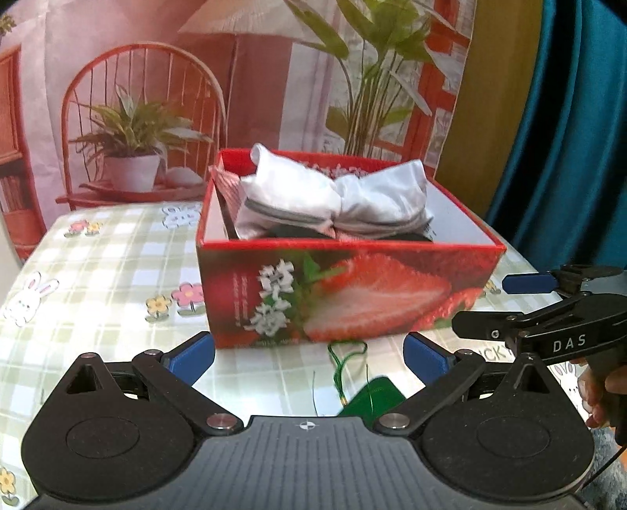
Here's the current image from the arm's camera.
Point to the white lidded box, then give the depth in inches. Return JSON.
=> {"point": null, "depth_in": null}
Looking at this photo, is the spot at pixel (269,295) farther from the camera than the table located at (97,275)? Return JSON.
=> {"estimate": false}
The red strawberry-print box located at (353,298) is how far from the camera? Measure in inches. Return JSON.
=> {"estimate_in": 10}
Which is nearer to us in this shot, the spot at pixel (495,210) or the printed backdrop located at (156,95)? Return JSON.
=> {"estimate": "printed backdrop located at (156,95)"}
Depth ordering question: the spot at pixel (289,263) in front of the spot at pixel (115,91) relative to the camera? Return JSON.
=> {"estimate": true}
what is distance of the spot at pixel (321,328) to the camera
Measure in inches. Return JSON.
=> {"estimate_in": 11}
